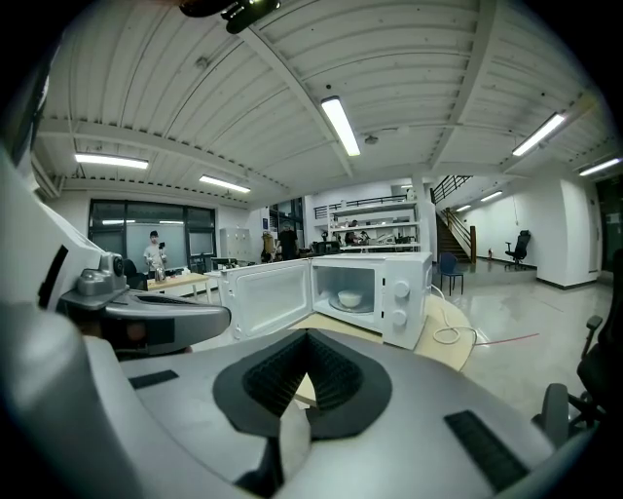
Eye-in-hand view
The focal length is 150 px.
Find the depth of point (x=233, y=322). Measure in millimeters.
381 mm
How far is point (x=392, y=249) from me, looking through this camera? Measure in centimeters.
305 cm
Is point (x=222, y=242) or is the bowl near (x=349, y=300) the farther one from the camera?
point (x=222, y=242)
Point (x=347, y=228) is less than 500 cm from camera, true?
yes
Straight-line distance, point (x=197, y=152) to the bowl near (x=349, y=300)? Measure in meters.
3.05 m
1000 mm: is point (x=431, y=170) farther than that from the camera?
yes
